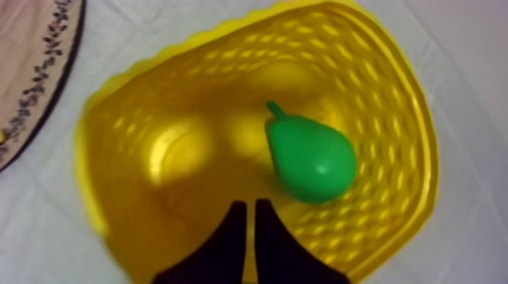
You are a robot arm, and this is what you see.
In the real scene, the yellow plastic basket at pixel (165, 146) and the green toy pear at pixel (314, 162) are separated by 4.6 inches, point to point.
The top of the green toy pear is 1.7 inches above the table.
